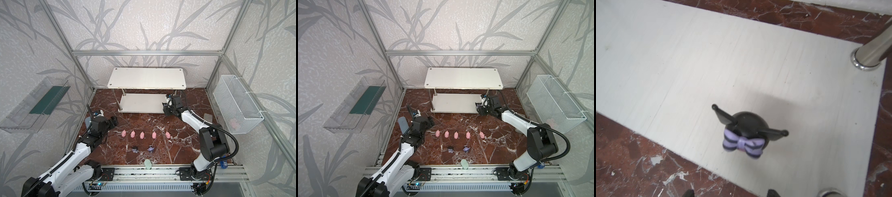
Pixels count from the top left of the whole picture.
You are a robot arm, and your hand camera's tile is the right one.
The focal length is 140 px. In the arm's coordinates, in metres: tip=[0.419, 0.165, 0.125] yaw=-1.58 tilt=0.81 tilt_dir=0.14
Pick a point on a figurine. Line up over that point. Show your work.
Figurine: pixel (746, 133)
Going straight down, the gripper lands at: (734, 187)
Offset right in the image ≈ 0.015 m
Offset up in the image ≈ 0.039 m
Image right, in the arm's axes = (cos(yaw), sin(yaw)) = (cos(-1.58), sin(-1.58)) = (-0.009, -1.000)
Image up, in the arm's axes = (-sin(yaw), cos(yaw)) = (1.000, -0.009)
Move = offset right * image right + offset up * image up = 0.015 * (-0.009, -1.000) + 0.039 * (1.000, -0.009) = (0.039, -0.015) m
Goal = tip + move = (0.419, 0.165) + (0.039, -0.015) = (0.458, 0.150) m
Length of the move = sqrt(0.039^2 + (-0.015)^2) = 0.042 m
Already lined up (within 0.02 m)? 0.042 >= 0.02, so no
